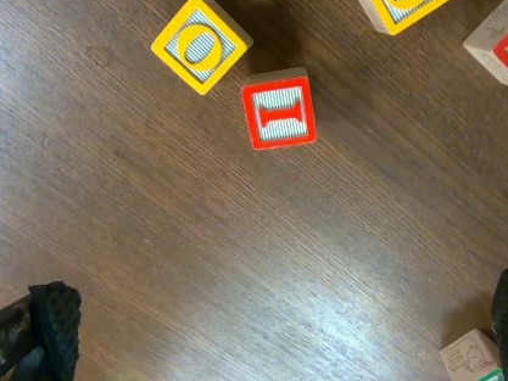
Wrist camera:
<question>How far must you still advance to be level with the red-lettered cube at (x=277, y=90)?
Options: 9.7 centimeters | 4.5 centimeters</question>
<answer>9.7 centimeters</answer>
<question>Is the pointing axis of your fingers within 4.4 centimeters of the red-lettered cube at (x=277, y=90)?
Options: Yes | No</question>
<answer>Yes</answer>
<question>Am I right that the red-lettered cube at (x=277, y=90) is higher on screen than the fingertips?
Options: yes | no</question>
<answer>yes</answer>
